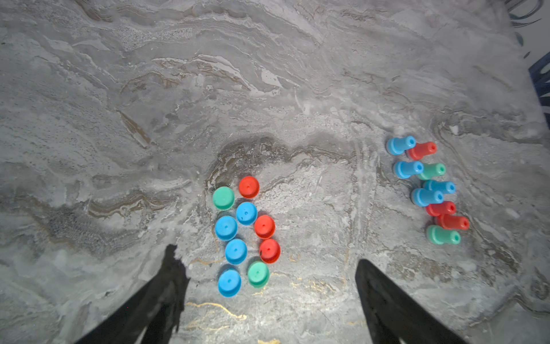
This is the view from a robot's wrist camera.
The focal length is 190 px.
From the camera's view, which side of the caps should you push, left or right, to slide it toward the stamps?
left
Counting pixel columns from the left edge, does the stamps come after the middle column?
yes
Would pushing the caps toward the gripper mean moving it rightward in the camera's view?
yes
